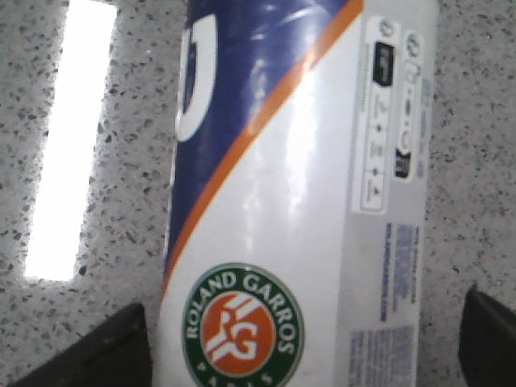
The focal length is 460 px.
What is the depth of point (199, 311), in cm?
8.6
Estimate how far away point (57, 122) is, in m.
0.142
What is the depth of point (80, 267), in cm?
14.4
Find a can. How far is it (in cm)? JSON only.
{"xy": [287, 326], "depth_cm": 8.4}
